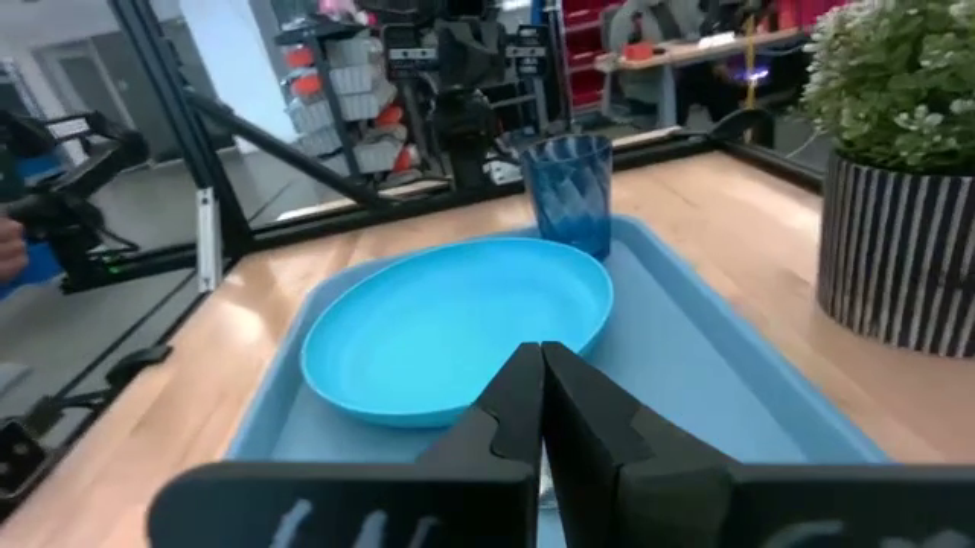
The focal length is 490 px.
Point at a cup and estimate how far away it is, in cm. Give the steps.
Pixel: (569, 192)
Endpoints: (532, 197), (610, 197)
Size in pixels = 610 − 532 = 78 px
Physical size ≈ 7.1 cm
Depth = focal length × physical size / size in pixels = 490 × 7.1 / 78 = 44.6 cm
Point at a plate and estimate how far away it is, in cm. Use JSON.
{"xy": [456, 329], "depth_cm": 41.4}
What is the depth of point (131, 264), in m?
0.721
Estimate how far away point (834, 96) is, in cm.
27.5
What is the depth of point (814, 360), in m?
0.302
